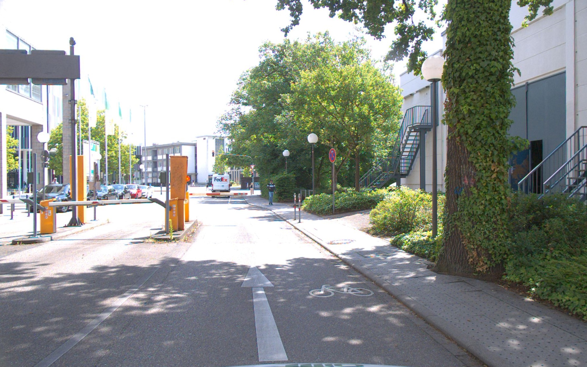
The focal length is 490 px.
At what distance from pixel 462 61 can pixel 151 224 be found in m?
13.6

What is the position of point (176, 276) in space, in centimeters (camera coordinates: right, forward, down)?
(-194, 784, 146)

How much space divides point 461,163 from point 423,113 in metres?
21.6

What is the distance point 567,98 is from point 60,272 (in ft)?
51.2

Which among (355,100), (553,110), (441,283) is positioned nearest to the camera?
(441,283)

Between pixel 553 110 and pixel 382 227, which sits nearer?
pixel 382 227

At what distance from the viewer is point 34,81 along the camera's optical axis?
15.7 metres

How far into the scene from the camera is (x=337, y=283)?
7.40 m

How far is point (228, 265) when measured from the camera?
884 centimetres

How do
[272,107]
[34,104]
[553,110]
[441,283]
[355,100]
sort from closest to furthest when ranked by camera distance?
1. [441,283]
2. [553,110]
3. [355,100]
4. [34,104]
5. [272,107]

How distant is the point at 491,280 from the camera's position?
22.9 ft

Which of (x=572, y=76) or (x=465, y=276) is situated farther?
(x=572, y=76)

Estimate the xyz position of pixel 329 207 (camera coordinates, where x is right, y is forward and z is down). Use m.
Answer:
(1.38, 21.79, 1.12)

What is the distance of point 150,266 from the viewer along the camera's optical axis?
879 centimetres

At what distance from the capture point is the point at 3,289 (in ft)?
22.3

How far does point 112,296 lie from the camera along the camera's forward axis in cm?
647

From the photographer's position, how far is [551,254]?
688cm

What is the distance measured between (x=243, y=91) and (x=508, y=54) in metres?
49.2

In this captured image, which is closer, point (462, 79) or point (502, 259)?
point (502, 259)

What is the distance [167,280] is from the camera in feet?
24.7

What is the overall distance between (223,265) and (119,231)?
759cm

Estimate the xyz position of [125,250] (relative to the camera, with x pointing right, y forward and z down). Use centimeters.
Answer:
(-375, 1074, 145)

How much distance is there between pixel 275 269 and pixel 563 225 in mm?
4550
